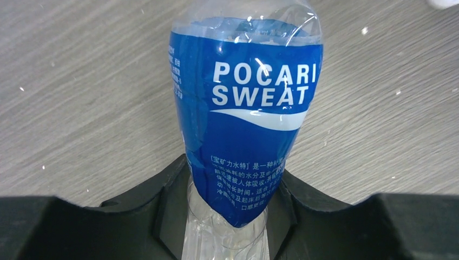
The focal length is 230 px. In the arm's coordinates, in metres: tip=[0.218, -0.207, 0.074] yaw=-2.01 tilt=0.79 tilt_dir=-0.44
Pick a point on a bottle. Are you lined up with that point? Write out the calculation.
Bottle: at (246, 47)
Going straight down, the gripper lands at: (224, 159)
Offset right in the image: about 0.007 m
Offset up in the image: about 0.049 m
Image right, in the arm's axes = (cos(yaw), sin(yaw)) = (cos(-2.01), sin(-2.01)) = (-0.425, -0.905)
Image up, in the arm's axes = (-sin(yaw), cos(yaw)) = (0.905, -0.425)
Move = offset right * image right + offset up * image up = 0.007 * (-0.425, -0.905) + 0.049 * (0.905, -0.425) = (0.041, -0.027) m
Goal = tip + move = (0.218, -0.207) + (0.041, -0.027) = (0.259, -0.234) m
Distance to move = sqrt(0.041^2 + (-0.027)^2) = 0.049 m
Lined up (within 0.02 m)? 0.049 >= 0.02, so no
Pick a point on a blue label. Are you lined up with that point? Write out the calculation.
Blue label: at (244, 82)
Going straight down, the gripper lands at: (224, 159)
Offset right in the image: about 0.007 m
Offset up in the image: about 0.039 m
Image right, in the arm's axes = (cos(yaw), sin(yaw)) = (cos(-2.01), sin(-2.01)) = (-0.425, -0.905)
Image up, in the arm's axes = (-sin(yaw), cos(yaw)) = (0.905, -0.425)
Move = offset right * image right + offset up * image up = 0.007 * (-0.425, -0.905) + 0.039 * (0.905, -0.425) = (0.032, -0.023) m
Goal = tip + move = (0.218, -0.207) + (0.032, -0.023) = (0.250, -0.230) m
Distance to move = sqrt(0.032^2 + (-0.023)^2) = 0.039 m
Lined up (within 0.02 m)? 0.039 >= 0.02, so no
